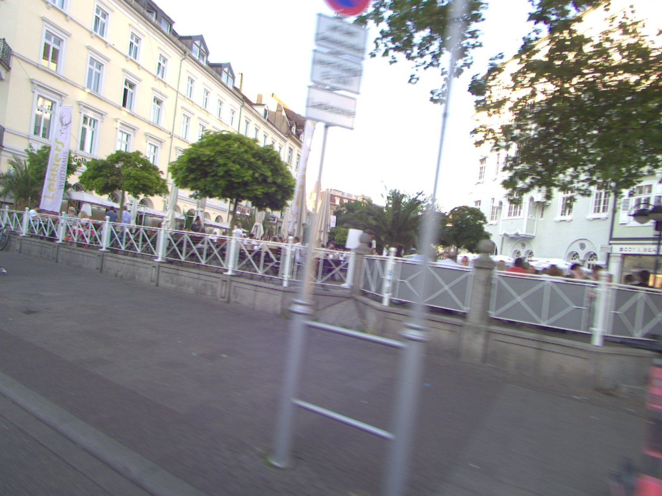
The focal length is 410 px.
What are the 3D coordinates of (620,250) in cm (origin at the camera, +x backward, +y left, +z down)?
(-2345, -1644, 16)

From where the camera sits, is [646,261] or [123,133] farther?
[123,133]

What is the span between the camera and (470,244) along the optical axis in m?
15.4

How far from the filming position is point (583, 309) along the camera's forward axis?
5.72 meters

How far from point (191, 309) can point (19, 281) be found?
13.3 feet

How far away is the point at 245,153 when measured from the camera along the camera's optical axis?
1007cm

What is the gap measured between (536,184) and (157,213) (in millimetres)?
22899

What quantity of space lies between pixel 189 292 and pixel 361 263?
414 cm

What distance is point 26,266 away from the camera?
11.0 metres

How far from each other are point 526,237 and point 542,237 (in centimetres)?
124

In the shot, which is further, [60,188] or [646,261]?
[646,261]

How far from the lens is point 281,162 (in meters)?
10.9

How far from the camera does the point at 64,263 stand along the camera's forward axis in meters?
12.4

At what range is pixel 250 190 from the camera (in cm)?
967

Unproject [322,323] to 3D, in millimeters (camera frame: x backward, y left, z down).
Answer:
(-7888, 159, 1406)

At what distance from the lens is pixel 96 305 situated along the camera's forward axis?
7127mm

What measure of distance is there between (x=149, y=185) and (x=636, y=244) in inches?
967

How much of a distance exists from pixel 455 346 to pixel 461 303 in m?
0.65

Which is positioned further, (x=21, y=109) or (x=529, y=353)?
(x=21, y=109)

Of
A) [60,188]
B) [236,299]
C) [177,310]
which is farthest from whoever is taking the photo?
[60,188]

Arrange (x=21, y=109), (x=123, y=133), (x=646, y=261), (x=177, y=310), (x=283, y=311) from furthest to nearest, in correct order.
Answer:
(x=123, y=133), (x=646, y=261), (x=21, y=109), (x=283, y=311), (x=177, y=310)

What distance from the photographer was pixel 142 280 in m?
10.5

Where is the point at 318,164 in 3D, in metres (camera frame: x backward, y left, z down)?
(-2.81, 0.09, -0.55)
